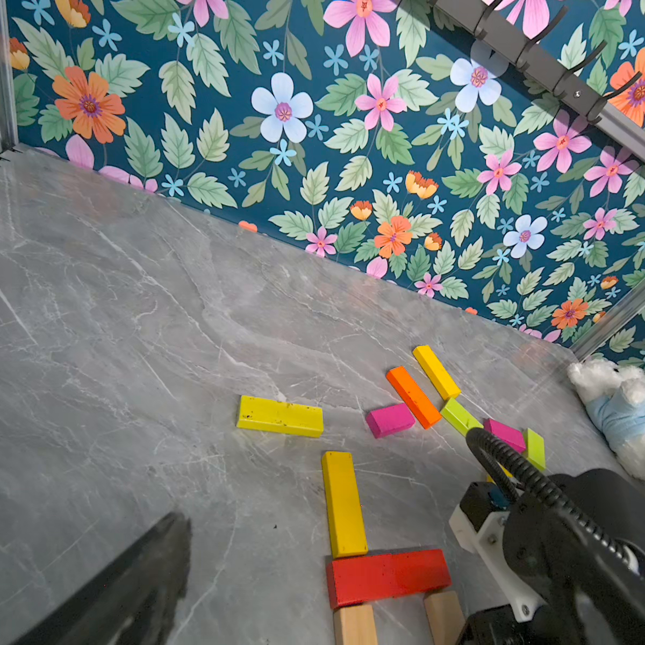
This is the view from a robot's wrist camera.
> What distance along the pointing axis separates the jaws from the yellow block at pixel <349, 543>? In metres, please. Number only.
0.141
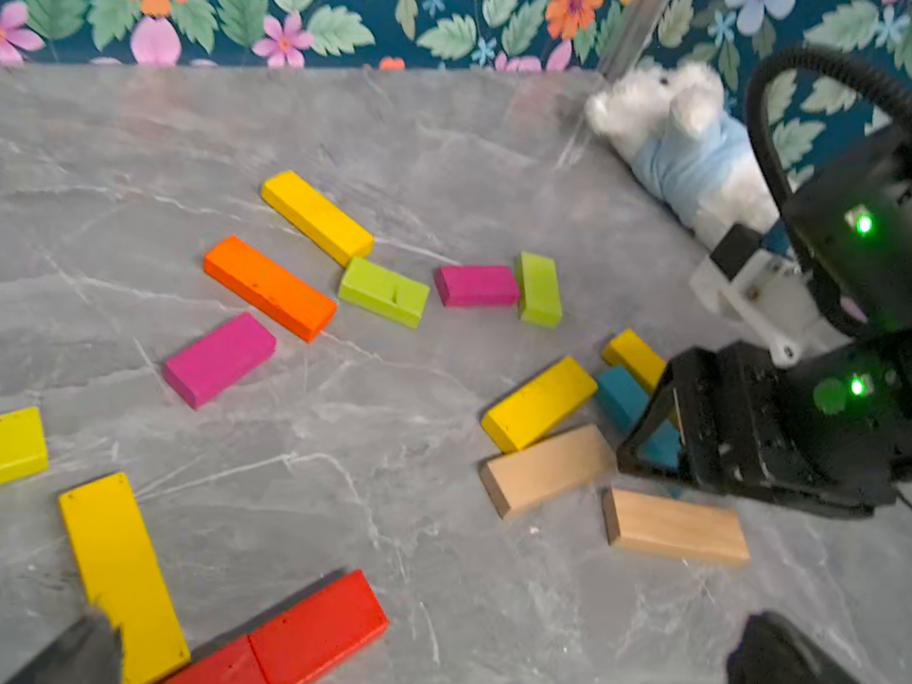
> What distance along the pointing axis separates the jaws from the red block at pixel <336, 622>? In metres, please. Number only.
0.134
